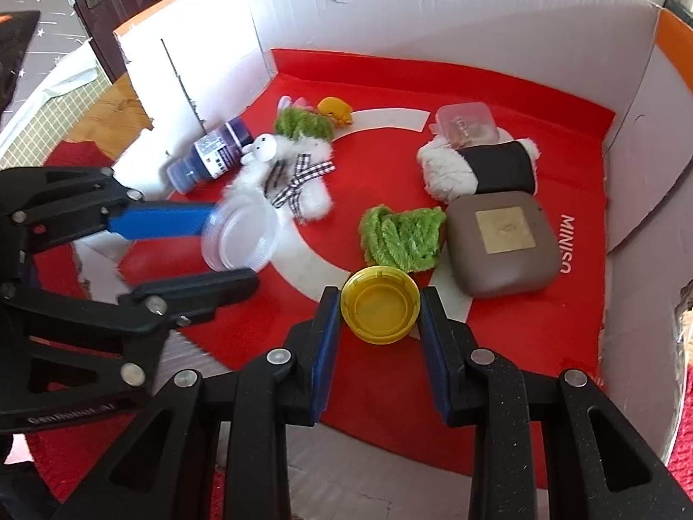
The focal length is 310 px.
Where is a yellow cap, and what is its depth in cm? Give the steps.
Location: (380, 310)
Endpoints: (380, 265), (380, 345)
Apparent size = 345 - 265 = 80 px
Physical size ~ 3.1 cm
Distance from the camera = focal length * physical size / apparent size = 310 * 3.1 / 80 = 12.0 cm
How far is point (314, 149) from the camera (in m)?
0.16
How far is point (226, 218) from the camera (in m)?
0.14
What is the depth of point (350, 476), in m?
0.08
